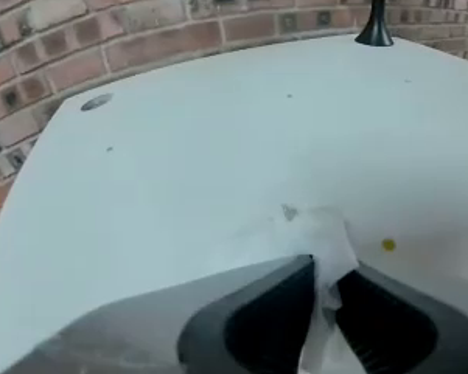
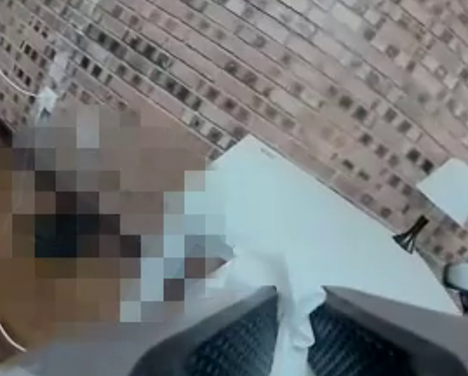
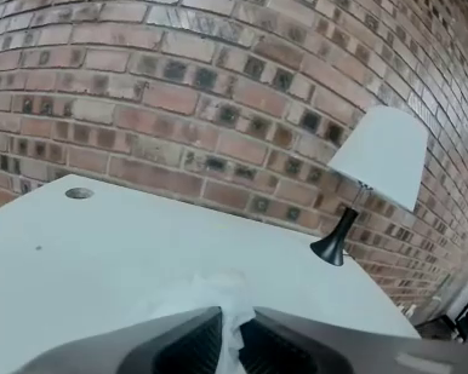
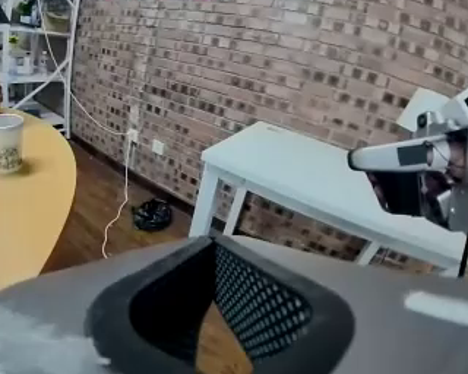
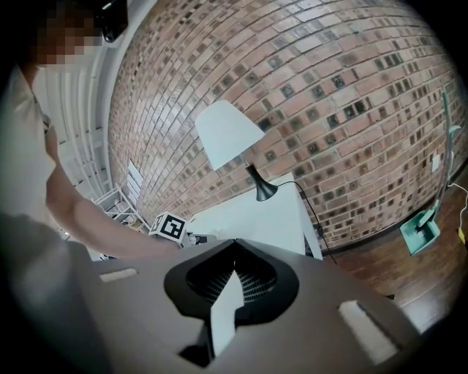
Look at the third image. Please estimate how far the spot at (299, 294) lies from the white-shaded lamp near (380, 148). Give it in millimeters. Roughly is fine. 305
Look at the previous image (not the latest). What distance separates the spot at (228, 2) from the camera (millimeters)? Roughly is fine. 894
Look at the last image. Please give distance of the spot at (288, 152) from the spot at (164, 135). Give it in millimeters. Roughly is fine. 732
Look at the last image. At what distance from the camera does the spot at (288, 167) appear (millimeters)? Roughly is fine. 453
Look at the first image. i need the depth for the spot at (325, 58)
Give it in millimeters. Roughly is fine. 368
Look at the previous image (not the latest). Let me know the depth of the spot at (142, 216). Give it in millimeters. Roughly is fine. 1276
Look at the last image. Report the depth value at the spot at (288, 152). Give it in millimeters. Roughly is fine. 425
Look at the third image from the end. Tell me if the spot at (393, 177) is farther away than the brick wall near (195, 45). No.
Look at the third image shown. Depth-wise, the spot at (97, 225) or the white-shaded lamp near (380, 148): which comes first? spot at (97, 225)
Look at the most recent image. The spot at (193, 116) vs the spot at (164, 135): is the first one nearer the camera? Yes.
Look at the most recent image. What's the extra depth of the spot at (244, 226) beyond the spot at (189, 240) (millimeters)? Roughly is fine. 76
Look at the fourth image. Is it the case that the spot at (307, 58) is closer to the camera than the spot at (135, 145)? Yes.
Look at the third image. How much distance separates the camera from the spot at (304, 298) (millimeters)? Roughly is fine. 248
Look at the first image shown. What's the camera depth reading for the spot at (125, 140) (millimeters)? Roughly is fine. 281
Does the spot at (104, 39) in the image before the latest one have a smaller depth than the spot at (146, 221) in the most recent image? Yes.
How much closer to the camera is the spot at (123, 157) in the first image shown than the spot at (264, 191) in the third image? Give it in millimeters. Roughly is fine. 218
